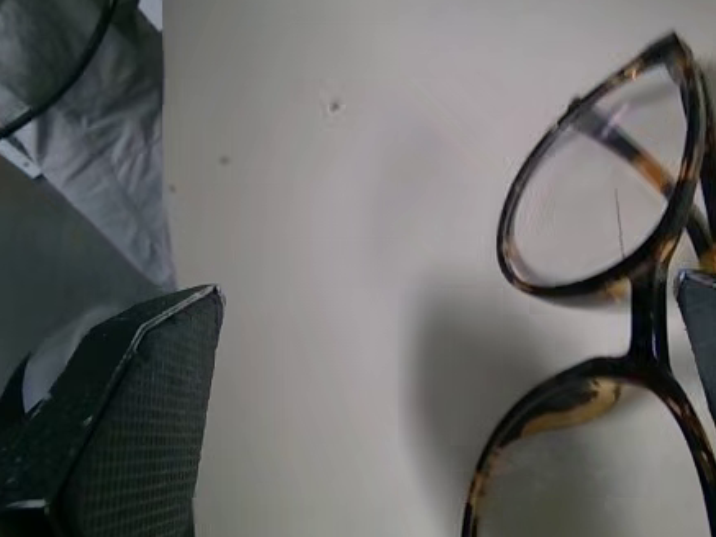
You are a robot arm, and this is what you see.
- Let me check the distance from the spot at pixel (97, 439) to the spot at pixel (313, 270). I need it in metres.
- 0.097 m.
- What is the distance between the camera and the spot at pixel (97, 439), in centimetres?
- 6.3 cm.
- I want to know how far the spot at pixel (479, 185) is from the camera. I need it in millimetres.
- 146 mm.
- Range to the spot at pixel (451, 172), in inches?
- 6.0 in.
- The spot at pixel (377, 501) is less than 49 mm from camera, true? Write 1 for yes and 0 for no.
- 0
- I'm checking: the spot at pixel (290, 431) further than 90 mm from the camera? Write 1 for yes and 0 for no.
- 1
